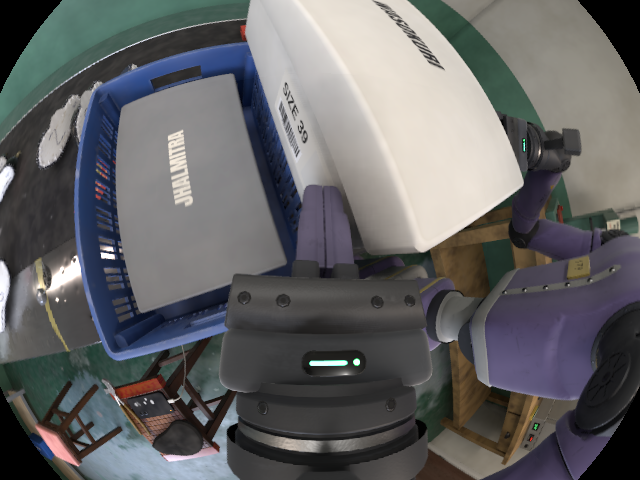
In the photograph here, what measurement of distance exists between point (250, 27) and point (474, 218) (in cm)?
30.1

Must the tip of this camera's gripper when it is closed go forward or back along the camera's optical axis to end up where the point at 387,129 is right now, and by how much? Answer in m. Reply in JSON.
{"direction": "back", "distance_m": 0.054}

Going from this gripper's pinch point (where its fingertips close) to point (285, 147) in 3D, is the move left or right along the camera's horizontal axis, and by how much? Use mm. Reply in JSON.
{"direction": "left", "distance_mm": 32}

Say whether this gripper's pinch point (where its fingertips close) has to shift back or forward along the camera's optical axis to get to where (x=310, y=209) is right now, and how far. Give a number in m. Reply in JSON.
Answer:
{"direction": "back", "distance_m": 0.021}

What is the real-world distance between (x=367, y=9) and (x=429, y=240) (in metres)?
0.18

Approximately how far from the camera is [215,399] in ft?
2.21

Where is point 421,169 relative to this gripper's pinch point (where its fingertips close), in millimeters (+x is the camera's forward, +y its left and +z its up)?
(-50, -41, 2)

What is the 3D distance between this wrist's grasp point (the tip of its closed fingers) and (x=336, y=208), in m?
0.02

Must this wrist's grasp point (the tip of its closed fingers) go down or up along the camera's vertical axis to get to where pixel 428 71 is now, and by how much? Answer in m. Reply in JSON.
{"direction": "up", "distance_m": 0.085}

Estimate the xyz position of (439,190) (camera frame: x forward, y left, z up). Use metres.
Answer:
(0.080, -0.052, 0.021)

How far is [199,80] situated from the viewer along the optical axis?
0.754 feet

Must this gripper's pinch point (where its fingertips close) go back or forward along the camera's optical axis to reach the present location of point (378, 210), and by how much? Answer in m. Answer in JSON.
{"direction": "back", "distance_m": 0.042}

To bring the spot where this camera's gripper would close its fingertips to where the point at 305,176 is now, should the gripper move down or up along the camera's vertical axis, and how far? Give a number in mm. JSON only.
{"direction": "up", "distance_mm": 21}

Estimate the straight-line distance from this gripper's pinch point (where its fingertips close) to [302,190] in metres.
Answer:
0.05

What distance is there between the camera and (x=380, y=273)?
0.61m

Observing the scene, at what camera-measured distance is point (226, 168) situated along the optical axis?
0.769 ft

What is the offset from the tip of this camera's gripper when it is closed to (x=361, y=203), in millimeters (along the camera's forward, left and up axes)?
(-33, -18, -10)

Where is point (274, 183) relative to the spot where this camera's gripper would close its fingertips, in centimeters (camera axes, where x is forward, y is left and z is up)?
(23.8, 8.2, 7.4)

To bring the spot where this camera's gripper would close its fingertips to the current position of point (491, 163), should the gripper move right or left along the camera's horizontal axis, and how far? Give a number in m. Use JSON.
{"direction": "right", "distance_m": 0.120}

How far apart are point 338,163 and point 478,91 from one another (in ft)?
0.61
